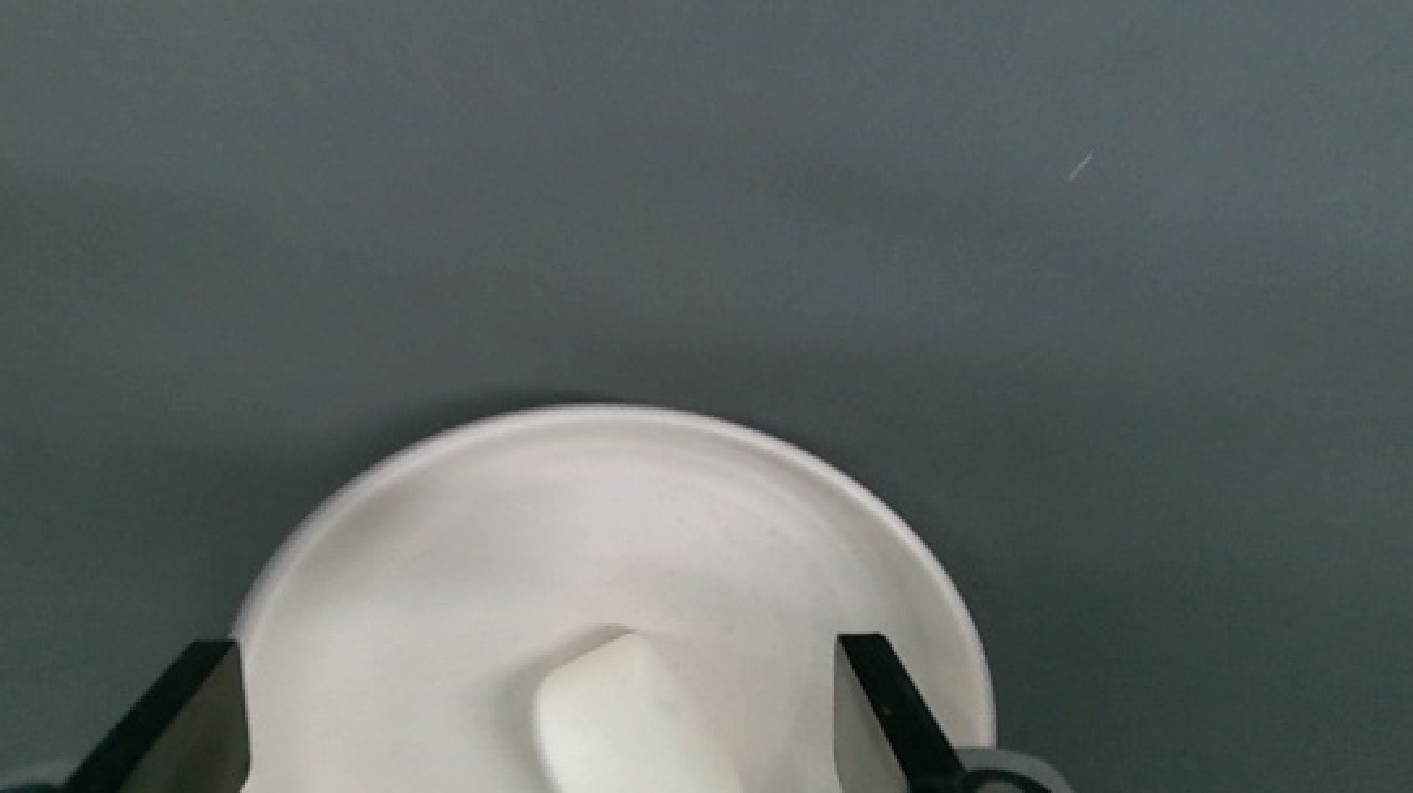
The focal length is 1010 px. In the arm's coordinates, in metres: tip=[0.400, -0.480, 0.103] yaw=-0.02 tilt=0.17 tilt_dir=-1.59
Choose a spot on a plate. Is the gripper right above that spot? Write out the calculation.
Plate: pixel (444, 598)
Spot straight below the gripper: (566, 465)
Offset right in the image ≈ -0.033 m
Offset up in the image ≈ -0.038 m
Image right, in the arm's axes = (cos(yaw), sin(yaw)) = (cos(-0.02), sin(-0.02)) = (1.000, -0.020)
Image up, in the arm's axes = (-sin(yaw), cos(yaw)) = (0.020, 1.000)
Move = offset right × image right + offset up × image up = -0.033 × (1.000, -0.020) + (-0.038) × (0.020, 1.000) = (-0.034, -0.037) m
Goal = tip + move = (0.400, -0.480) + (-0.034, -0.037) = (0.366, -0.517) m
Length of the move = √((-0.034)² + (-0.037)²) = 0.050 m
Lined up (within 0.02 m)? 0.050 ≥ 0.02, so no
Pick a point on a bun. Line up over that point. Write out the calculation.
Bun: pixel (640, 755)
Spot straight below the gripper: (566, 465)
Offset right in the image ≈ 0.019 m
Offset up in the image ≈ -0.087 m
Image right, in the arm's axes = (cos(yaw), sin(yaw)) = (cos(-0.02), sin(-0.02)) = (1.000, -0.020)
Image up, in the arm's axes = (-sin(yaw), cos(yaw)) = (0.020, 1.000)
Move = offset right × image right + offset up × image up = 0.019 × (1.000, -0.020) + (-0.087) × (0.020, 1.000) = (0.017, -0.087) m
Goal = tip + move = (0.400, -0.480) + (0.017, -0.087) = (0.417, -0.567) m
Length of the move = √(0.017² + (-0.087)²) = 0.089 m
Already lined up (within 0.02 m)? 0.089 ≥ 0.02, so no
